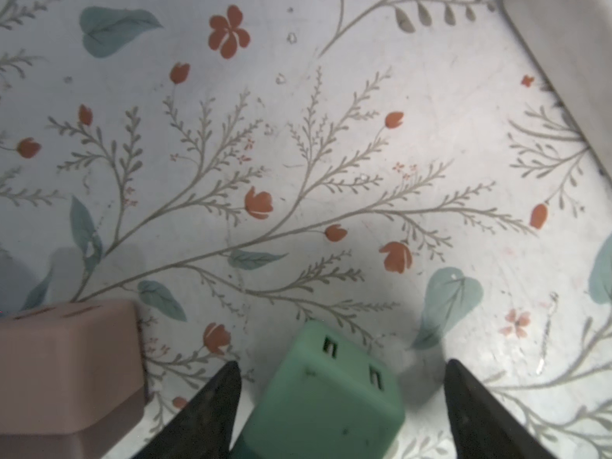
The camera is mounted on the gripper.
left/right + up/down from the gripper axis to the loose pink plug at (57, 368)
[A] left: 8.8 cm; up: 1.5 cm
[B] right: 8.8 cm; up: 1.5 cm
[A]
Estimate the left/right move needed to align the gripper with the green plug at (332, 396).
Left: 0.2 cm.
